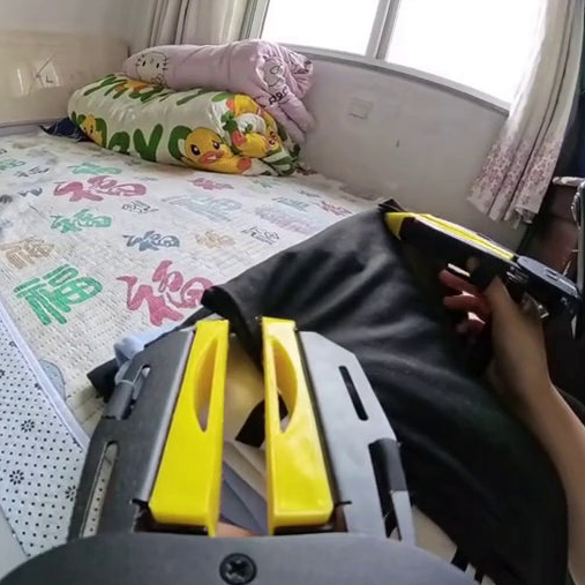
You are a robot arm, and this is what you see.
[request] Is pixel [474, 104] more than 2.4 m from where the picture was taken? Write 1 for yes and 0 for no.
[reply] 0
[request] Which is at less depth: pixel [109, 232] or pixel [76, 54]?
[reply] pixel [109, 232]
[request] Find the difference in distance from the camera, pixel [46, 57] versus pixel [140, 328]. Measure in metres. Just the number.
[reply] 1.32
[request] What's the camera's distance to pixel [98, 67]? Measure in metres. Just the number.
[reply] 2.20
